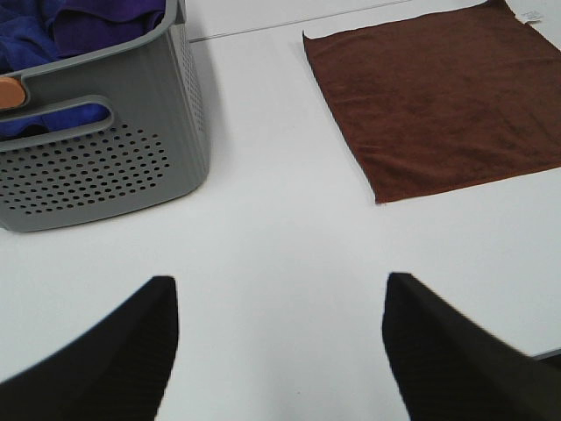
The photo places the towel @ column 438, row 97 at a depth of 550 mm.
Of point column 463, row 377 and point column 206, row 23, the one in front from the camera's view is point column 463, row 377.
The Euclidean distance from point column 344, row 399 to point column 368, row 224 measures 166 mm.
Weighing point column 127, row 55 against point column 368, row 224 for camera distance, the nearer is point column 127, row 55.
